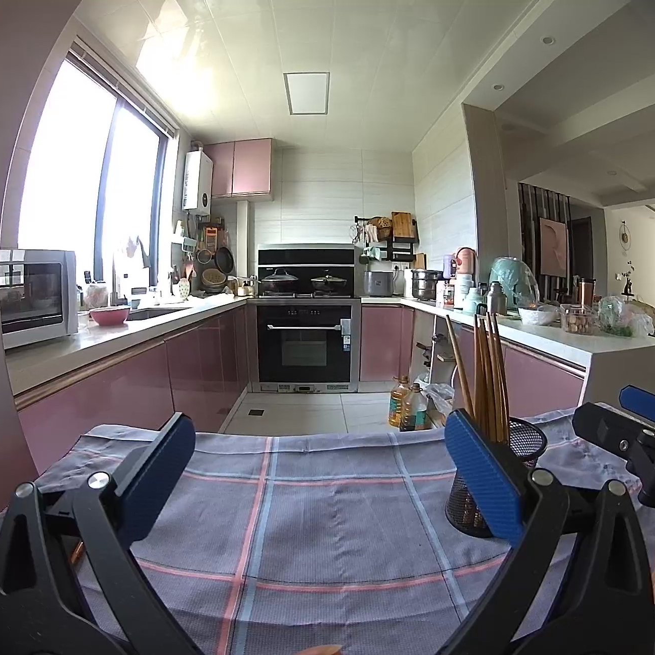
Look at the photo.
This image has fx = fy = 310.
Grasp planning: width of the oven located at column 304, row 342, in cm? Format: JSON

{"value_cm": 87.3}

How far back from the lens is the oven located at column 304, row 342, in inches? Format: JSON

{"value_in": 96.3}

